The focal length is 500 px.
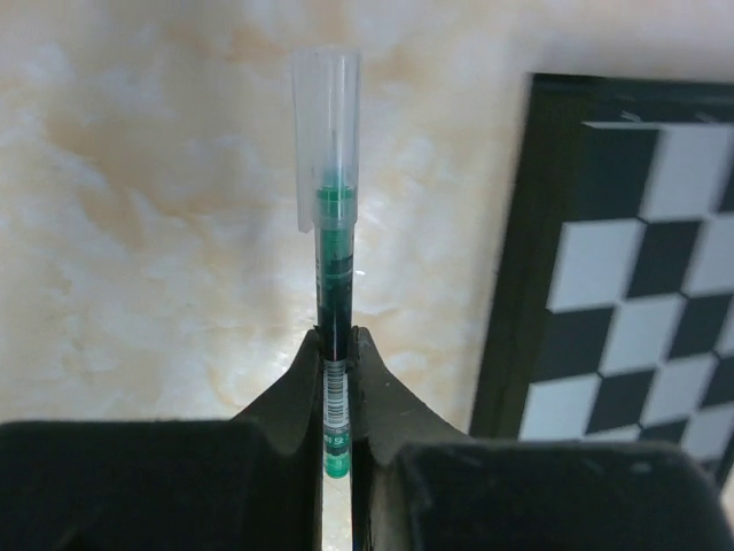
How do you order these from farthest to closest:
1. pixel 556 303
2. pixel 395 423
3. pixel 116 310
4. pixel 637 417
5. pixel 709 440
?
pixel 709 440
pixel 637 417
pixel 556 303
pixel 116 310
pixel 395 423

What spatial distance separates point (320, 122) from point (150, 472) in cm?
16.1

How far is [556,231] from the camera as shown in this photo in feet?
0.627

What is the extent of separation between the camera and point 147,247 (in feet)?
0.571

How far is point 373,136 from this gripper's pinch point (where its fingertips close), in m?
0.082

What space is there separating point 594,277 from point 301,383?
147 millimetres

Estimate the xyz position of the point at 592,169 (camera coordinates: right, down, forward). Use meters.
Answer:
(0.081, -0.038, 0.181)

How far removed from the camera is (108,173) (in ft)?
0.527

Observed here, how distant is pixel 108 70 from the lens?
0.491 ft

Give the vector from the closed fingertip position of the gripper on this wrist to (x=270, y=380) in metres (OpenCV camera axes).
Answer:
(-0.034, 0.026, 0.064)

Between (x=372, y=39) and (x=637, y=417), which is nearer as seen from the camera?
(x=372, y=39)

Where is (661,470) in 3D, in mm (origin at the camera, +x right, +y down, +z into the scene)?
(20, 13, 34)

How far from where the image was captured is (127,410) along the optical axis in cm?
19.5

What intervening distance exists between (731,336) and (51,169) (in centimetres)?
30.1

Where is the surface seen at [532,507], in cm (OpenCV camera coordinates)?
(1.1, 1.5, 3.2)

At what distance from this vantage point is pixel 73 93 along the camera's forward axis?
5.85 inches

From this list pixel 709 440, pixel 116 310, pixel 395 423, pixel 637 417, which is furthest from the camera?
pixel 709 440

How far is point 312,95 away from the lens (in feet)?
0.571

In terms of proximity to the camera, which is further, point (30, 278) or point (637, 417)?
point (637, 417)

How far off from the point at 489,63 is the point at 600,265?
90 mm

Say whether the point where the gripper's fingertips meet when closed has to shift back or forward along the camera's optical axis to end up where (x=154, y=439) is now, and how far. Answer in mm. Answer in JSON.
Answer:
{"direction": "back", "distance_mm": 115}

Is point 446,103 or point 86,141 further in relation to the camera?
point 446,103

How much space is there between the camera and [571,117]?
179 mm

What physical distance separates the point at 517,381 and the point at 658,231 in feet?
0.276

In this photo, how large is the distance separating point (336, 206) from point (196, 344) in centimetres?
11.1

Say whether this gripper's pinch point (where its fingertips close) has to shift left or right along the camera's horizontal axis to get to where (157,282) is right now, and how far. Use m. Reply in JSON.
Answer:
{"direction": "left", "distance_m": 0.070}

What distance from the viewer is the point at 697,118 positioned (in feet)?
0.619
